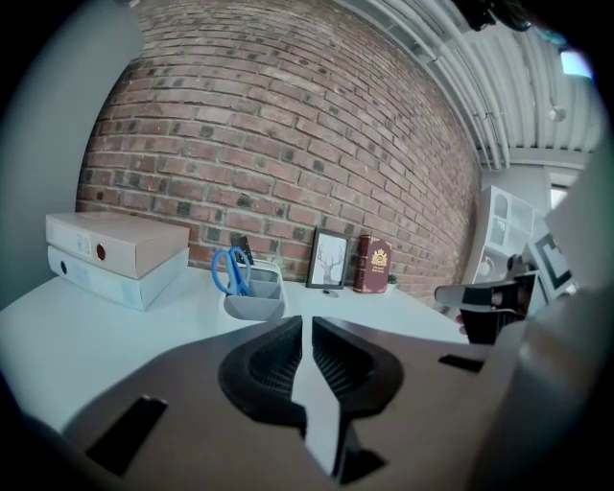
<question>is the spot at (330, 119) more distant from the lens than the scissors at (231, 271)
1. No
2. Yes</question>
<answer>2. Yes</answer>
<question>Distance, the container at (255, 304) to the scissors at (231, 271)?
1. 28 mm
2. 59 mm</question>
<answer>2. 59 mm</answer>
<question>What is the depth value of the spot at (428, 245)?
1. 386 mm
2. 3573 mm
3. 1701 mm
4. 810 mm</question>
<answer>4. 810 mm</answer>
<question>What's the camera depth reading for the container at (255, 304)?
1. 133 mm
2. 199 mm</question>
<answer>2. 199 mm</answer>
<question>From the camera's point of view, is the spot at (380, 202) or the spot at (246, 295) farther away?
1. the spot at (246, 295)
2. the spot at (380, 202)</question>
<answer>2. the spot at (380, 202)</answer>
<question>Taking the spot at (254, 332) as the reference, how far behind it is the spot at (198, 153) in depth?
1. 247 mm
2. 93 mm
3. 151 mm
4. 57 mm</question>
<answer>1. 247 mm</answer>
